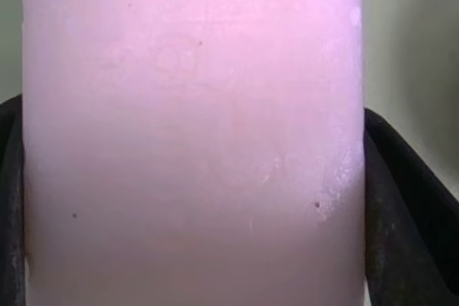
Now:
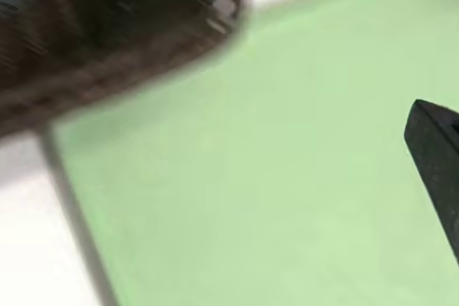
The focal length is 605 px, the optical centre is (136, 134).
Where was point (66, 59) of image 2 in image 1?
out of view
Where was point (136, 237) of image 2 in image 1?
out of view
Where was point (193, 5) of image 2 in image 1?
out of view
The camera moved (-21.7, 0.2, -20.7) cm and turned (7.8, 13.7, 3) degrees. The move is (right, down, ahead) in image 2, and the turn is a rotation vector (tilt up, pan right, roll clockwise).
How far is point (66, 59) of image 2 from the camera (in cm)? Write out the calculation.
Same point in image 1: out of view, so can't triangulate
Depth by eye ≈ 32.1 cm
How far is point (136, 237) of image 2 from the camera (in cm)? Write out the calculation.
Same point in image 1: out of view, so can't triangulate
Depth by eye ≈ 32.7 cm
